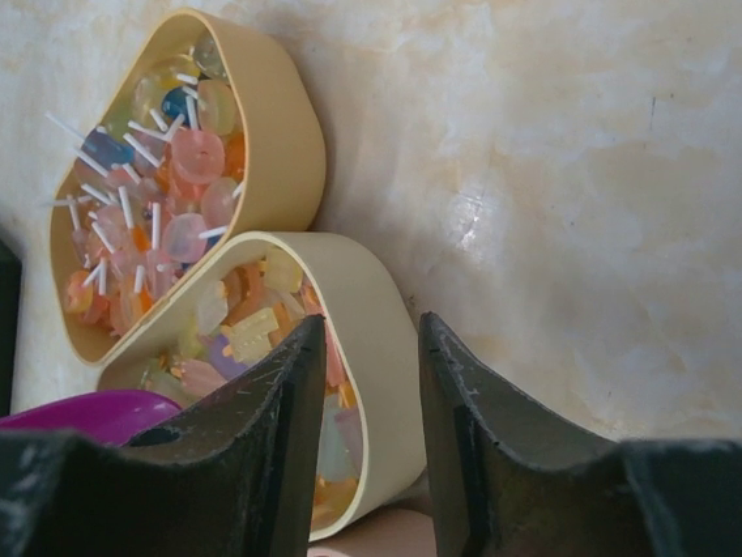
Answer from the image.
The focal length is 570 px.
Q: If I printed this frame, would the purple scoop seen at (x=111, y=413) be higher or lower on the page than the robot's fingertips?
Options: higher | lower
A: lower
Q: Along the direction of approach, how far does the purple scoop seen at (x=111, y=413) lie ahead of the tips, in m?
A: 0.015 metres
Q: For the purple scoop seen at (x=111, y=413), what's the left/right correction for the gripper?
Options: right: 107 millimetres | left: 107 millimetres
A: left: 107 millimetres
